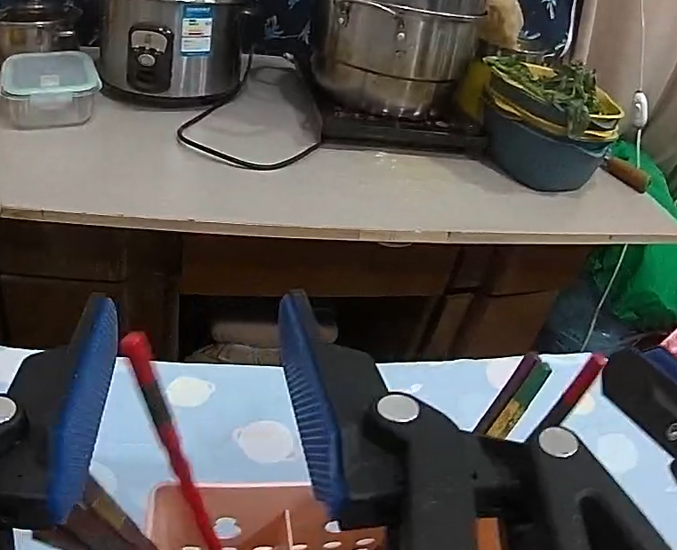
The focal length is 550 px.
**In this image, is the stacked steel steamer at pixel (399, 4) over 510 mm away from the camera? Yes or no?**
yes

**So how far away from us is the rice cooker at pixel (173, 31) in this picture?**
71.4 cm

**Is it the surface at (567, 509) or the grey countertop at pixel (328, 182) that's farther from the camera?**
the grey countertop at pixel (328, 182)

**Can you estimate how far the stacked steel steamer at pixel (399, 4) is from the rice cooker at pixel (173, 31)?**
33.5 cm

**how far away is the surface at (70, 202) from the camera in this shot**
55.4 cm

